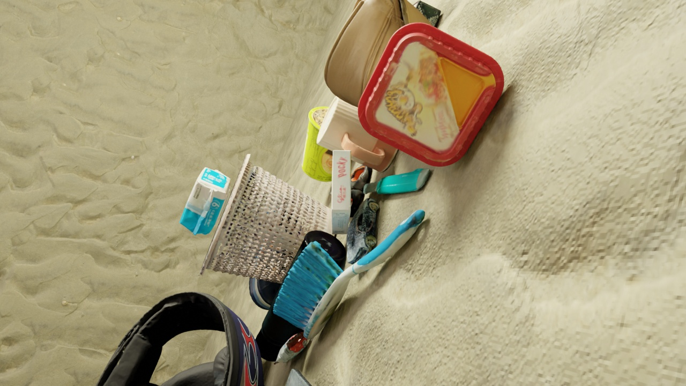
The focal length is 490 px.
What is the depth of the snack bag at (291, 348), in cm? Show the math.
Edge pixels: (274, 362), (304, 336)
Real span ~ 6.2 cm
Span in pixels = sqrt((304 - 274)**2 + (362 - 336)**2) = 40 px
Depth = focal length * real span / span in pixels = 490 * 6.2 / 40 = 76.0 cm
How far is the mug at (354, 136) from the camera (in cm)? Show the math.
Edge pixels: (323, 119), (396, 154)
Real span ~ 11.7 cm
Span in pixels = sqrt((396 - 323)**2 + (154 - 119)**2) = 81 px
Depth = focal length * real span / span in pixels = 490 * 11.7 / 81 = 70.8 cm
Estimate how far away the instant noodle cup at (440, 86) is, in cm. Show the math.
Edge pixels: (457, 39), (399, 150)
Real span ~ 12.9 cm
Span in pixels = sqrt((457 - 399)**2 + (150 - 39)**2) = 125 px
Depth = focal length * real span / span in pixels = 490 * 12.9 / 125 = 50.6 cm
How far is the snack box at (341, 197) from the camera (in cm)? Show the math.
Edge pixels: (340, 150), (340, 234)
Real span ~ 12.1 cm
Span in pixels = 234 - 150 = 84 px
Depth = focal length * real span / span in pixels = 490 * 12.1 / 84 = 70.6 cm
